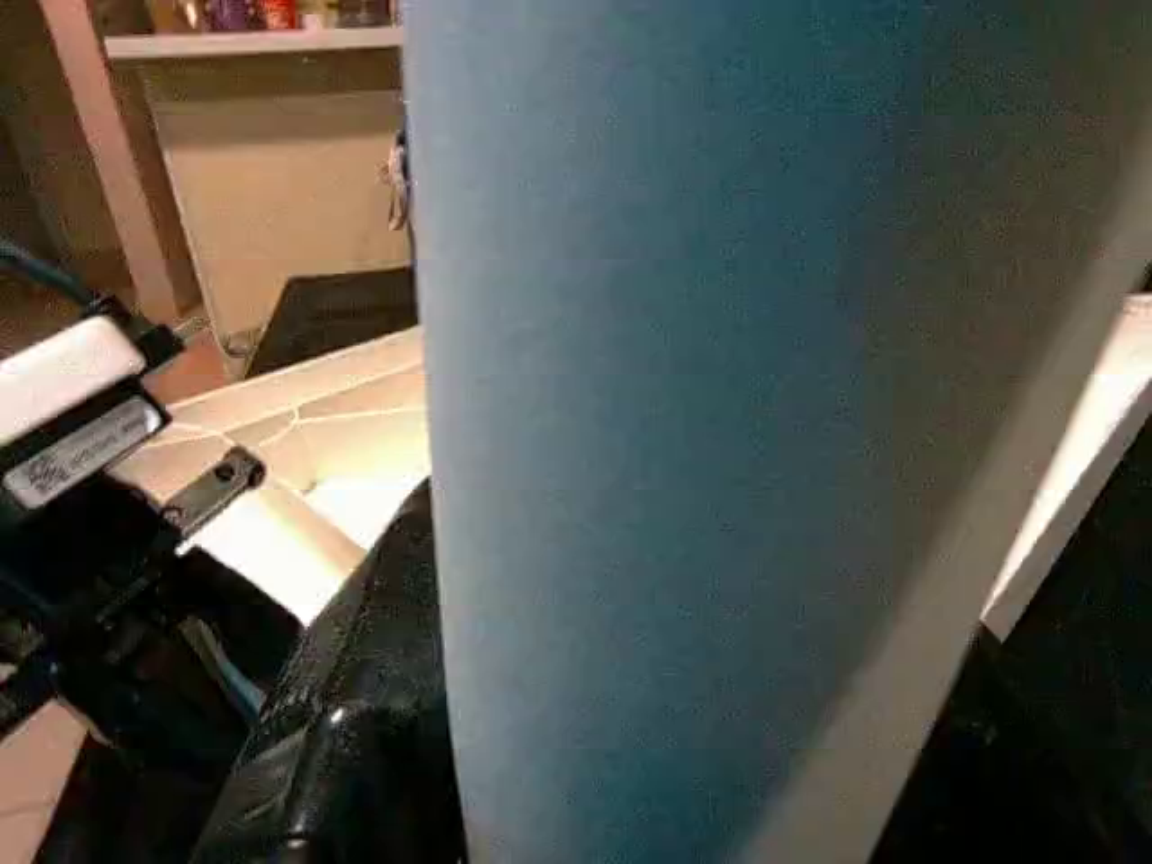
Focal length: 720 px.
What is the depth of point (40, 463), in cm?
16.3
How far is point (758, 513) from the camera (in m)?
0.051
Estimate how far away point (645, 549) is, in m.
0.053
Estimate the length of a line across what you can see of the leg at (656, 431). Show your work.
Actual span ~ 5.0 cm
Opposite edges: (431, 431), (1061, 431)
Span in pixels = 1061 - 431 = 630 px
